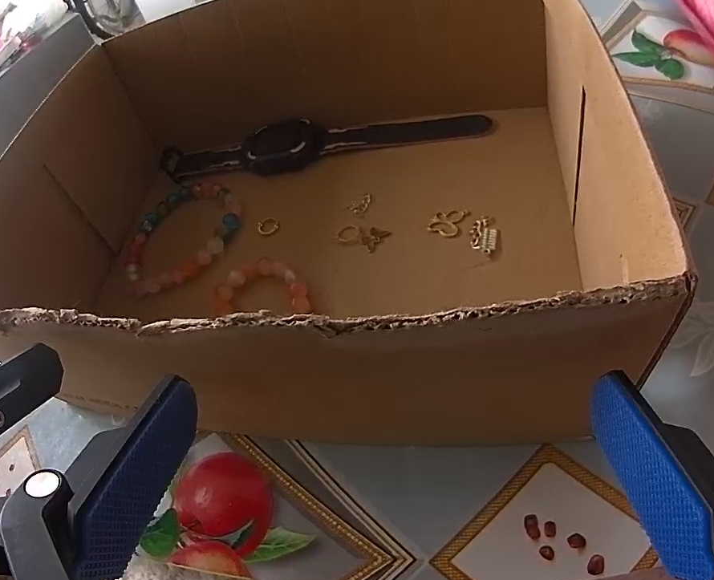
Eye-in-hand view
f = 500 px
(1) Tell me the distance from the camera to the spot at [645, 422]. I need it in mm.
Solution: It's roughly 79mm from the lens.
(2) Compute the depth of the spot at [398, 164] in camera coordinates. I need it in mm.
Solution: Approximately 286mm.
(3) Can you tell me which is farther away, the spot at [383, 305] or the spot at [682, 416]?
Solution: Looks like the spot at [383, 305].
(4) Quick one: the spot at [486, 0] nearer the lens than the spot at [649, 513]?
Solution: Nope.
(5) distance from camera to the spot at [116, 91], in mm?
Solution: Close to 300mm.
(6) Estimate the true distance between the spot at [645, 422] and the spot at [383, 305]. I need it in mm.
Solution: Best guess: 162mm.
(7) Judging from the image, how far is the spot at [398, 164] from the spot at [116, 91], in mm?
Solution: It's about 208mm.
